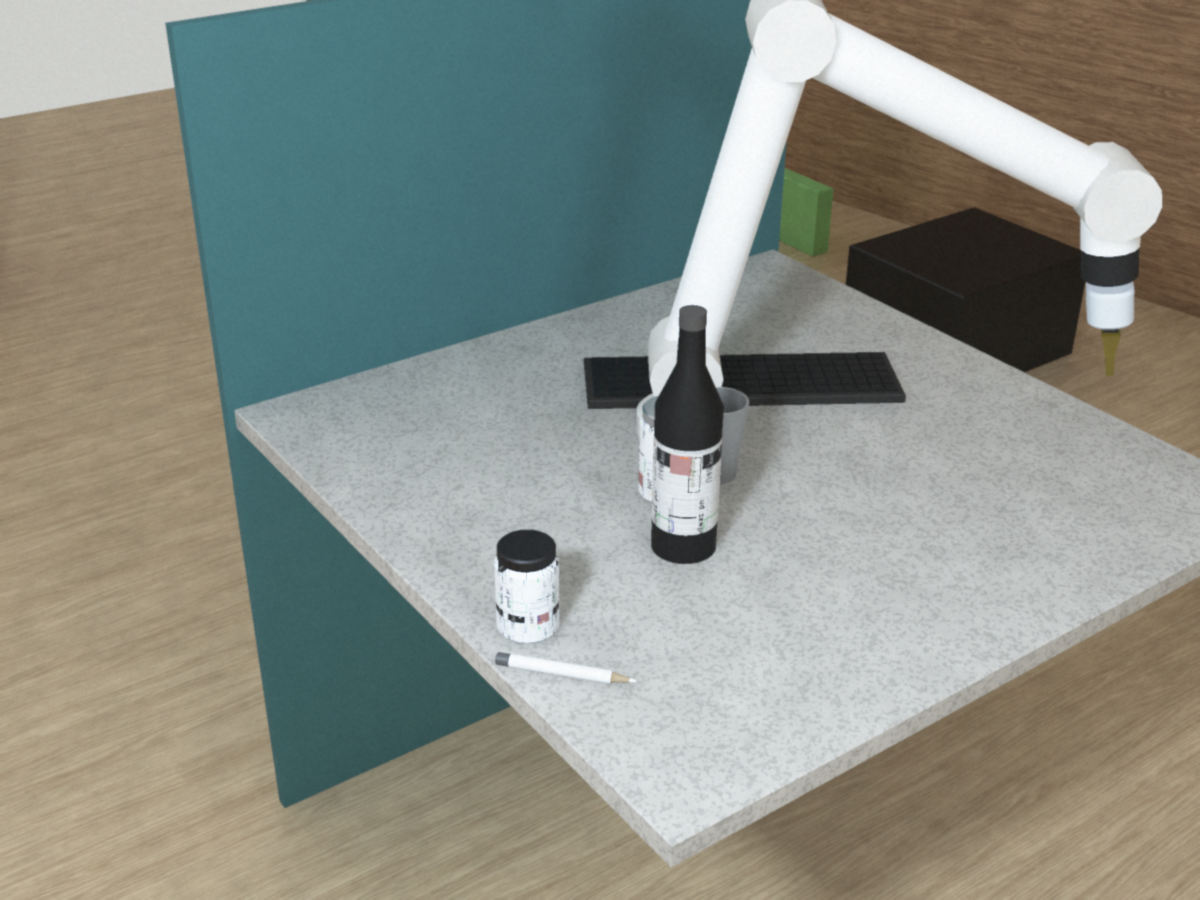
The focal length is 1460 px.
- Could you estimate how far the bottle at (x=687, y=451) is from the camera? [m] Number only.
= 1.59
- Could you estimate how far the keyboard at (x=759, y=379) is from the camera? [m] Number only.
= 2.02
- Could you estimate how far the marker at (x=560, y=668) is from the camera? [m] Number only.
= 1.49
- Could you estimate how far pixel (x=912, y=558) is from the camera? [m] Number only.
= 1.68
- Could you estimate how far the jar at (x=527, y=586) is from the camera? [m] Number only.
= 1.50
